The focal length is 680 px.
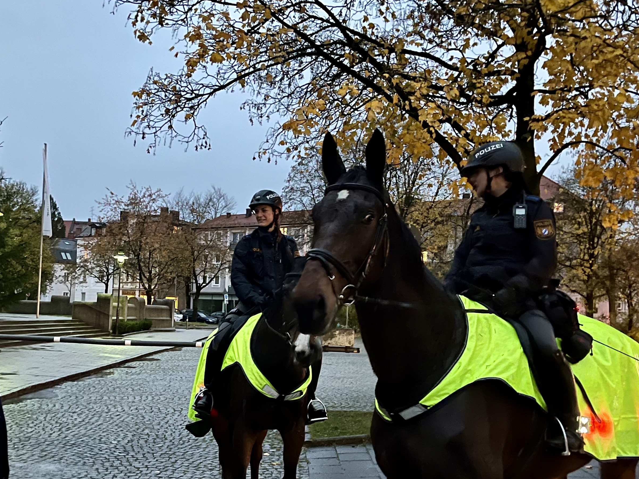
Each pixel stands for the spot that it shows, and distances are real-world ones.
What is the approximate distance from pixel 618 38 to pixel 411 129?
9.28 ft

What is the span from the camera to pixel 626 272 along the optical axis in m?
36.7

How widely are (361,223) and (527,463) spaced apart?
66.2 inches

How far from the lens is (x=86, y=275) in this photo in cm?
7024

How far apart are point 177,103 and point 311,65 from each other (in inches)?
96.8

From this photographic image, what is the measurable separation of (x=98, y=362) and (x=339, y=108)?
40.2 feet

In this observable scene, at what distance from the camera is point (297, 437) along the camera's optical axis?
5098mm

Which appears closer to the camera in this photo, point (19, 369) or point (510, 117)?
point (510, 117)

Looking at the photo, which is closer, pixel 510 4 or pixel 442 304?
pixel 442 304

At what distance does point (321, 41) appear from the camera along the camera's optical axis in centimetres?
1150

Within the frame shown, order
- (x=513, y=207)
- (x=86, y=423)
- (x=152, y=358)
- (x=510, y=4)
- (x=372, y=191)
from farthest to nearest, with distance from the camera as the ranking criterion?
(x=152, y=358) > (x=86, y=423) > (x=510, y=4) > (x=513, y=207) > (x=372, y=191)

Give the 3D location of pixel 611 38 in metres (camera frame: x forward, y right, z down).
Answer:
(9.35, 3.75, -2.57)

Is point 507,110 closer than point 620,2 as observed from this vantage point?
No

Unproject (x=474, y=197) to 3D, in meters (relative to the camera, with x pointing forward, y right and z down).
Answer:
(5.46, 1.20, -0.32)

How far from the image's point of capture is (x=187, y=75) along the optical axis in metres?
10.6

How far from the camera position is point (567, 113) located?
9391 millimetres

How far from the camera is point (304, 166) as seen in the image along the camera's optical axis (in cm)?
3802

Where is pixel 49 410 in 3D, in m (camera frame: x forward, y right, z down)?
(11.60, -4.84, 3.05)

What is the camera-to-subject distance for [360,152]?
25.9 metres

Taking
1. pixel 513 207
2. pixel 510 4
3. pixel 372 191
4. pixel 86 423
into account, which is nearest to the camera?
pixel 372 191

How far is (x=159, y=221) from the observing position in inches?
2315

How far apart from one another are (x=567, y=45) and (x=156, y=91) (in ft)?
19.3

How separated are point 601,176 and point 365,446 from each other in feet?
16.4
